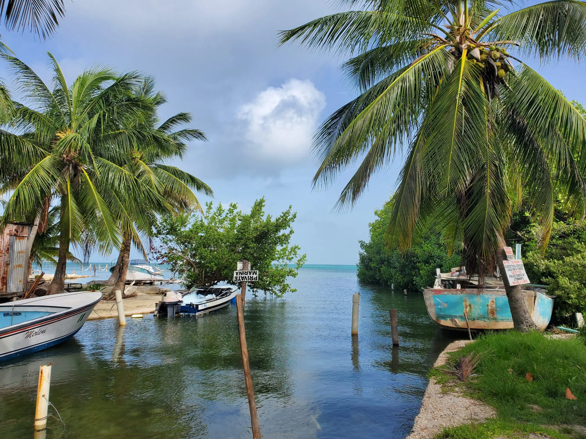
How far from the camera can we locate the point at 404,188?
8709 mm

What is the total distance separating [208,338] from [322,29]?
39.5 ft

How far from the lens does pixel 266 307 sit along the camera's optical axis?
90.6 feet

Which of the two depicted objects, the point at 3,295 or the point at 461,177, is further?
the point at 3,295

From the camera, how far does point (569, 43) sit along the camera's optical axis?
900cm

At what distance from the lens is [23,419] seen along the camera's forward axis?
25.5 ft

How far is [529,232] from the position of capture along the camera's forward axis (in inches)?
783

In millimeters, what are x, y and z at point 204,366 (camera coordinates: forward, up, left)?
(11829, -4348, 2629)

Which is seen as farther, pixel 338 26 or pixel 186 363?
pixel 186 363

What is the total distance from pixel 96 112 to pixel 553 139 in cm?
1722

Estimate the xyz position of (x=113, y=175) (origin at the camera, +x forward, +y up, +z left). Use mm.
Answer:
(16772, 1851, 7539)

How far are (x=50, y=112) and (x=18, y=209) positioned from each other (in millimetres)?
5118

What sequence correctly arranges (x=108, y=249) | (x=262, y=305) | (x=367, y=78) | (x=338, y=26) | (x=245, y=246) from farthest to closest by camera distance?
(x=262, y=305)
(x=245, y=246)
(x=108, y=249)
(x=367, y=78)
(x=338, y=26)

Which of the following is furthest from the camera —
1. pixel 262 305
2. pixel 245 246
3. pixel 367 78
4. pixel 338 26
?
pixel 262 305

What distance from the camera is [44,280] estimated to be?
24802 mm

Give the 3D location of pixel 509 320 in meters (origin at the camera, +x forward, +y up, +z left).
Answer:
(14.64, -3.65, -7.82)

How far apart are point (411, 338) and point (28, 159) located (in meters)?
16.9

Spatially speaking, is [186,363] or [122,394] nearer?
[122,394]

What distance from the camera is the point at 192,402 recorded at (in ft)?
29.1

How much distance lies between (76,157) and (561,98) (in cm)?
1677

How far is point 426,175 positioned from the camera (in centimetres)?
844

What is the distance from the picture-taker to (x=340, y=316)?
23401 mm

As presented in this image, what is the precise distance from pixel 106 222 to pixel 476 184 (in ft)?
42.4
